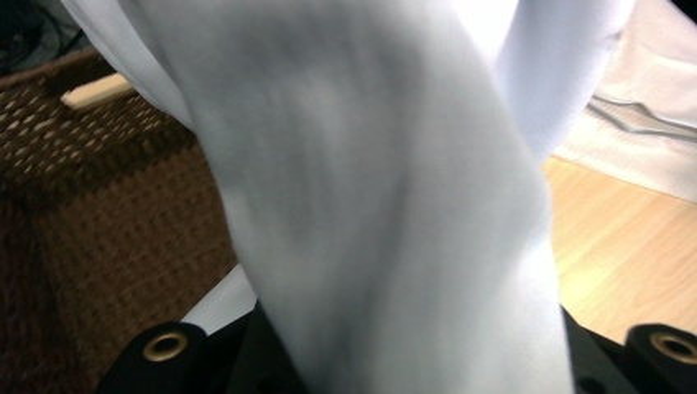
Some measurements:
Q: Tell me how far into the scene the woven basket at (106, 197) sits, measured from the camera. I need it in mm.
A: 330 mm.
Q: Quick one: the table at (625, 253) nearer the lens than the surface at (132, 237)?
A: No.
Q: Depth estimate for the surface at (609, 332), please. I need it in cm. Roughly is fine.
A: 35 cm.
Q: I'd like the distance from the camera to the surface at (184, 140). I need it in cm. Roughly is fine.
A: 35 cm.
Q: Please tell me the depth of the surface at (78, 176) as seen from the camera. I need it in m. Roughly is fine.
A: 0.33 m.
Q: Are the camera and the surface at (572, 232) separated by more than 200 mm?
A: Yes.
